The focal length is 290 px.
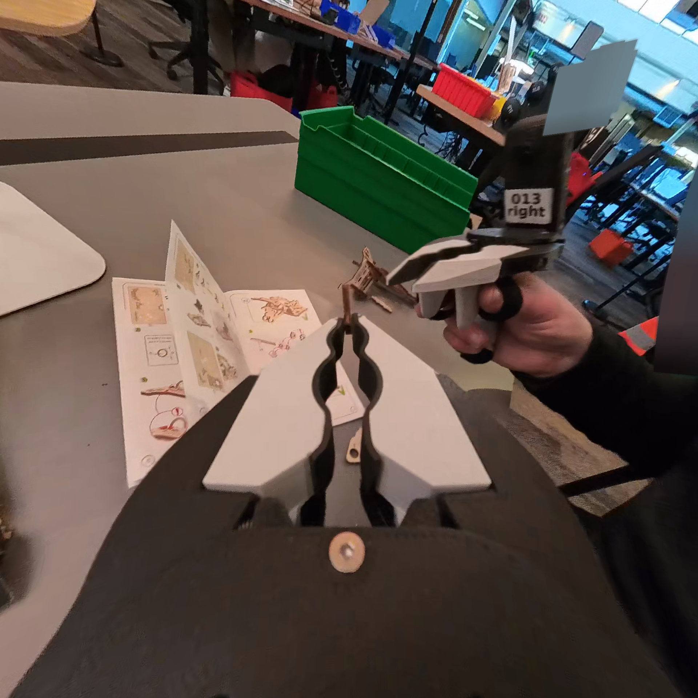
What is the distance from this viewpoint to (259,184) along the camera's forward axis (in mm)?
453

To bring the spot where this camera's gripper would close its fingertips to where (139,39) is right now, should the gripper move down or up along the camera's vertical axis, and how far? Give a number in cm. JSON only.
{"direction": "up", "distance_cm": 275.3}

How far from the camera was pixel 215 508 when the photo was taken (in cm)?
5.9

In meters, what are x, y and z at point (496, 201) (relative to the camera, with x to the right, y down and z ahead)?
(1.532, -1.528, 3.036)

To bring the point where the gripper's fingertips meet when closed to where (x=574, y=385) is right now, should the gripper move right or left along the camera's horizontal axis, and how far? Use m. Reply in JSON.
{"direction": "right", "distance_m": 0.219}

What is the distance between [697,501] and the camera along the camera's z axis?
0.20 metres

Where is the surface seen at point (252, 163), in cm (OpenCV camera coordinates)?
(-16.1, -30.8, 48.7)

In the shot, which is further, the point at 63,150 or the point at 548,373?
the point at 63,150

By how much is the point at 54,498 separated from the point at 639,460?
0.51 meters

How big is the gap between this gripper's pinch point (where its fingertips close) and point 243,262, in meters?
0.23

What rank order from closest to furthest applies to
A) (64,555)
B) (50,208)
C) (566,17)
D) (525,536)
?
(525,536)
(64,555)
(50,208)
(566,17)

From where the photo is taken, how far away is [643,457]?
313mm

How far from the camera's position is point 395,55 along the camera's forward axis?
9.850ft

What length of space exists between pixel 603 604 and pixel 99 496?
22.5 cm

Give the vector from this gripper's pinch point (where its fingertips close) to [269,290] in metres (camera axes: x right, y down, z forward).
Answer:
(-0.087, -0.049, 0.169)

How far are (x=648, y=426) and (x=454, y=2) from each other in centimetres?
771.6

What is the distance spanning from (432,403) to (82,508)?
8.00 inches

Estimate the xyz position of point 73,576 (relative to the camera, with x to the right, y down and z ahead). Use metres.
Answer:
(-0.138, 0.114, 0.147)

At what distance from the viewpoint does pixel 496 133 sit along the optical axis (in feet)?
4.56

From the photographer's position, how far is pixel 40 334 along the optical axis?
0.687ft

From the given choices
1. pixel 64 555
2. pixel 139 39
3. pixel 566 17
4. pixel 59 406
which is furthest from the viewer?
pixel 566 17

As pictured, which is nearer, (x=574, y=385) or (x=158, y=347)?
(x=158, y=347)

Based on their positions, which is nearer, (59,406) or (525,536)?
(525,536)

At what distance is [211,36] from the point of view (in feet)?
7.51

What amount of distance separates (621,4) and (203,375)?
736.7 centimetres

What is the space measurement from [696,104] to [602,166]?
57.13 inches

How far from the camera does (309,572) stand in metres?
0.05
